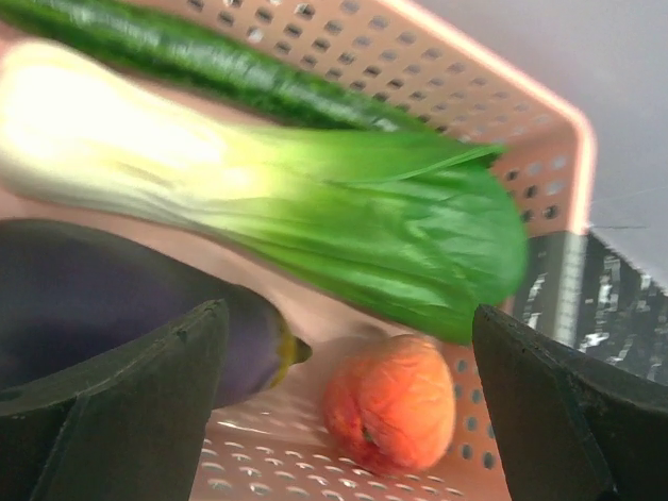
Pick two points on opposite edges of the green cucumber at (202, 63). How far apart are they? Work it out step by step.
Real size ≈ 3.0 cm
Opposite edges: (194, 88), (213, 31)
Size in pixels = √((213 − 194)² + (88 − 31)²) = 60 px
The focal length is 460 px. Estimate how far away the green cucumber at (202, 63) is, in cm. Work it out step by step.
Depth = focal length × real size ÷ size in pixels = 460 × 3.0 ÷ 60 = 23.0 cm
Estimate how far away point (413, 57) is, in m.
0.23
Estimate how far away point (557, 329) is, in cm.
22.6
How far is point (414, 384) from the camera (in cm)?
20.9
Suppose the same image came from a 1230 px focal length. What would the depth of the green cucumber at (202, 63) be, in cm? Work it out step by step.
Depth = focal length × real size ÷ size in pixels = 1230 × 3.0 ÷ 60 = 61.5 cm
